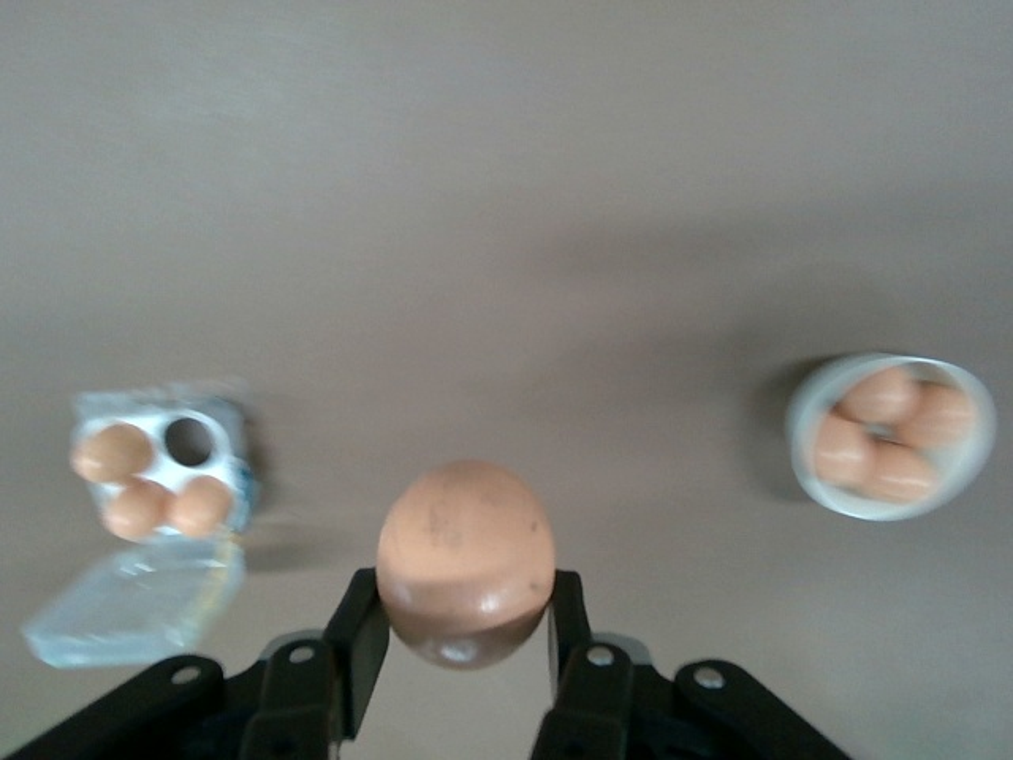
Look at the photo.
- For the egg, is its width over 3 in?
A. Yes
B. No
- B
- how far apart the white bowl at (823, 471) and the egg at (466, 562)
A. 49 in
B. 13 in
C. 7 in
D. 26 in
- B
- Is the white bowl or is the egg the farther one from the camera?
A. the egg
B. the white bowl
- B
